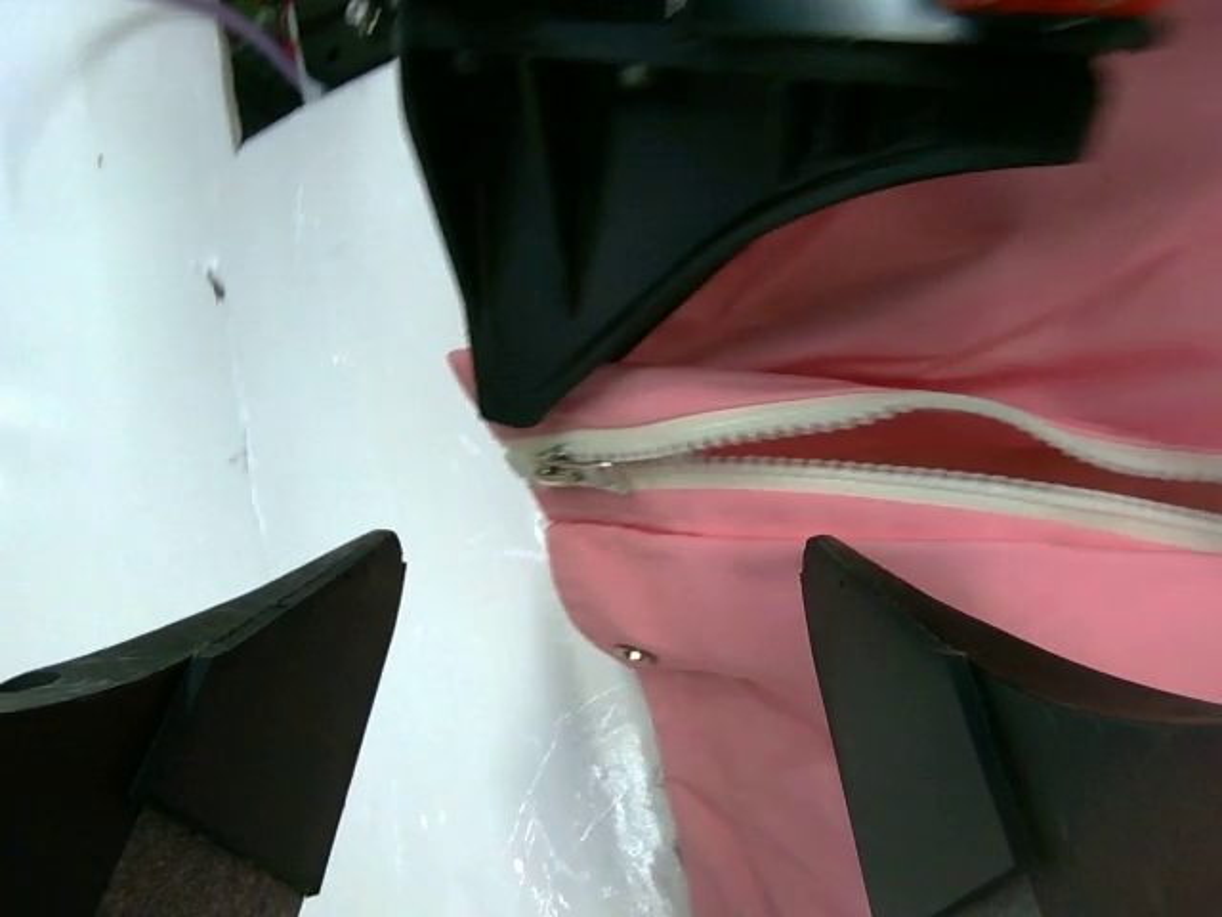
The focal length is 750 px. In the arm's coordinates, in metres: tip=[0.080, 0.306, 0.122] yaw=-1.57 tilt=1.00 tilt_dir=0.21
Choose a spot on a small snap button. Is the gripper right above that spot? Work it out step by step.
Small snap button: pixel (627, 654)
Spot straight below the gripper: (655, 544)
Gap right in the image ≈ -0.012 m
Gap up in the image ≈ -0.030 m
Image right, in the arm's axes = (cos(yaw), sin(yaw)) = (cos(-1.57), sin(-1.57)) = (0.001, -1.000)
Image up, in the arm's axes = (-sin(yaw), cos(yaw)) = (1.000, 0.001)
Move = gap right × image right + gap up × image up = -0.012 × (0.001, -1.000) + (-0.030) × (1.000, 0.001) = (-0.030, 0.012) m
New position = tip + move = (0.080, 0.306) + (-0.030, 0.012) = (0.050, 0.318) m
Length of the move = √((-0.030)² + 0.012²) = 0.032 m
Lined up (within 0.02 m)? 0.032 ≥ 0.02, so no
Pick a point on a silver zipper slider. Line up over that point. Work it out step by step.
Silver zipper slider: pixel (573, 465)
Spot straight below the gripper: (655, 544)
Gap right in the image ≈ -0.015 m
Gap up in the image ≈ 0.018 m
Image right, in the arm's axes = (cos(yaw), sin(yaw)) = (cos(-1.57), sin(-1.57)) = (0.001, -1.000)
Image up, in the arm's axes = (-sin(yaw), cos(yaw)) = (1.000, 0.001)
Move = gap right × image right + gap up × image up = -0.015 × (0.001, -1.000) + 0.018 × (1.000, 0.001) = (0.018, 0.015) m
New position = tip + move = (0.080, 0.306) + (0.018, 0.015) = (0.098, 0.321) m
Length of the move = √(0.018² + 0.015²) = 0.023 m
Lined up before moving (within 0.02 m)? 0.023 ≥ 0.02, so no
